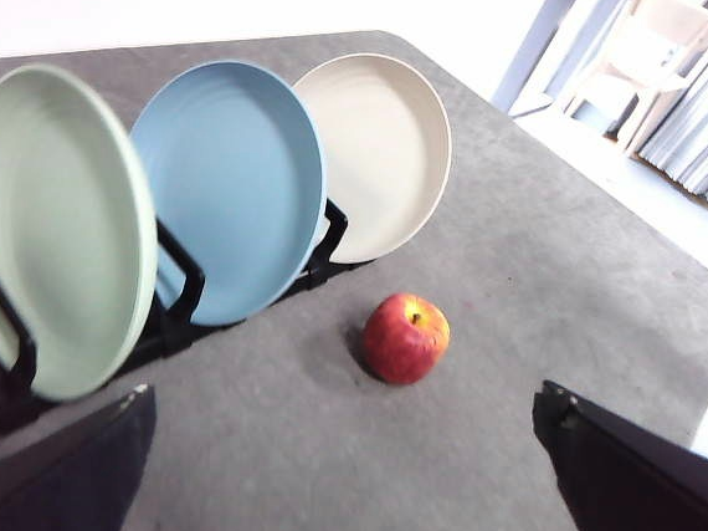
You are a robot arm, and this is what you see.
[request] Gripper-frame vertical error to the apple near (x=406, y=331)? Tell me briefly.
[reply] It's 12.3 cm down.
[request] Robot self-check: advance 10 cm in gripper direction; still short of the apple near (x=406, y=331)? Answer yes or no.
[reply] yes
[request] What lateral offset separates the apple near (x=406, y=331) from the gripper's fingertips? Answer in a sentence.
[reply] The lateral offset of the apple near (x=406, y=331) from the gripper fingertips is 4.8 cm right.
